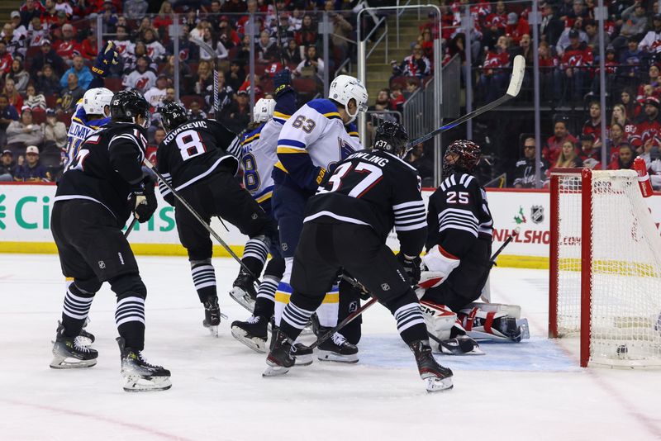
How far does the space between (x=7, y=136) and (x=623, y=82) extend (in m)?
6.43

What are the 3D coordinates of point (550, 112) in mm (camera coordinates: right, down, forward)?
(1960, -960, 16703)

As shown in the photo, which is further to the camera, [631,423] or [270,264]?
[270,264]

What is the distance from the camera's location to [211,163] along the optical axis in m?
9.27

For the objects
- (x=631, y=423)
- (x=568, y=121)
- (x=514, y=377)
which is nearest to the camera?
(x=631, y=423)

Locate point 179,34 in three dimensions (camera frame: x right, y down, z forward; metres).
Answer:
(-1.47, -1.82, 18.33)

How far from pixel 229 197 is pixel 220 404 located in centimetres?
254

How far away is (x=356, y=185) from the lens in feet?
23.4

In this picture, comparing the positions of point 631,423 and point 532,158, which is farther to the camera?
point 532,158

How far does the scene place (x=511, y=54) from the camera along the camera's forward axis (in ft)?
56.9

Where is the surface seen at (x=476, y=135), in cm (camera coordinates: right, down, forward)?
(133, -78, 1712)

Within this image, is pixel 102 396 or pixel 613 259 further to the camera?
pixel 613 259

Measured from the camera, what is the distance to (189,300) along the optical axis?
40.7 ft

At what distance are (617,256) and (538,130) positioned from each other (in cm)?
779

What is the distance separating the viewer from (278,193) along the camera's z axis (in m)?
8.65

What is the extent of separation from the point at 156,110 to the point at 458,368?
10.7 metres

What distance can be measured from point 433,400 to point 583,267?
1.47 m

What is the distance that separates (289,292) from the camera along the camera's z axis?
8.41 meters

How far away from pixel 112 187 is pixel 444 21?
10113 millimetres

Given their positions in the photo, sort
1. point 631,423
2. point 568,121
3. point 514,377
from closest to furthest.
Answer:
point 631,423 < point 514,377 < point 568,121

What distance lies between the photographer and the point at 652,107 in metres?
16.1

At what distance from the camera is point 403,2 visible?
21.4 meters

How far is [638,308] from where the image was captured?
8695 mm
